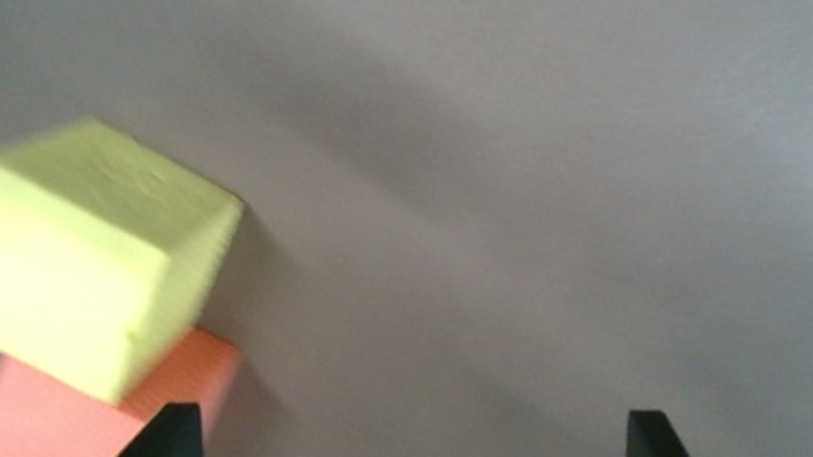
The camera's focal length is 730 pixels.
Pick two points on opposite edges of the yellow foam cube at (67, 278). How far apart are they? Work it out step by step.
True size ≈ 8.2 cm
Opposite edges: (27, 362), (134, 141)
Size in pixels = √((134 − 27)² + (362 − 141)²) = 246 px
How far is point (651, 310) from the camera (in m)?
0.266
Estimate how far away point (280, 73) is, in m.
0.256
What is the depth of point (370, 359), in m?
0.281
